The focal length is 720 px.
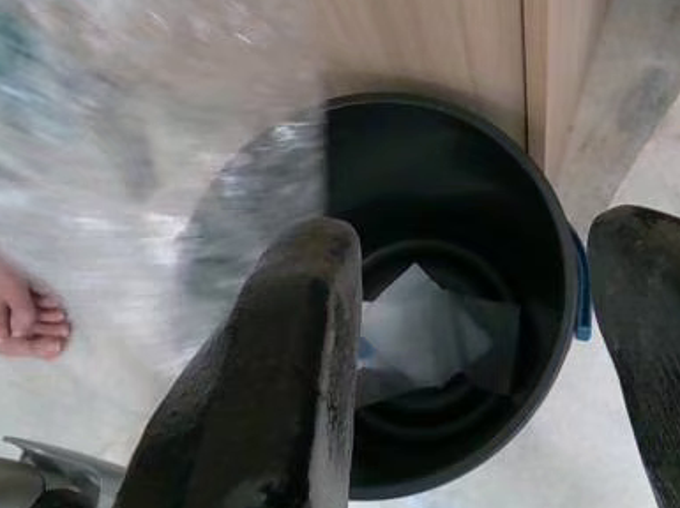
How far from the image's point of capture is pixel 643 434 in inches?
3.25

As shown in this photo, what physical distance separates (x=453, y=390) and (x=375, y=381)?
0.240ft

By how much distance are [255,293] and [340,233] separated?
20 mm

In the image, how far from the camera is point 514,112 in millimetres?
533

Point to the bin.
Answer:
(548,249)

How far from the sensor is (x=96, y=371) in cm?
88.6

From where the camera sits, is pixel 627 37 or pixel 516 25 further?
pixel 627 37

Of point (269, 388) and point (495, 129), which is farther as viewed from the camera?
point (495, 129)

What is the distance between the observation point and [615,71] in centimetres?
77.3

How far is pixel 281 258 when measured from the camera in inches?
3.17

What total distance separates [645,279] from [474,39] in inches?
15.47

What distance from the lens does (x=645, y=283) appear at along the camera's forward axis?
79 millimetres

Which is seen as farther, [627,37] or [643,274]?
[627,37]

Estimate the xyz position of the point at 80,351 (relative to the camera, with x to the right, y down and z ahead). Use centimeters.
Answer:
(-30.9, 11.5, 89.8)

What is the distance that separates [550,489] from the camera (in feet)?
2.286

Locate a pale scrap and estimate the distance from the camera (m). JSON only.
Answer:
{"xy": [419, 318], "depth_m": 0.669}

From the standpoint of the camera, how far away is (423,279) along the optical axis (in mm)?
712

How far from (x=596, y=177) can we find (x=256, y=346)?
0.753 metres

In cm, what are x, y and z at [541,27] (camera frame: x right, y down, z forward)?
(11.8, -13.4, 40.4)
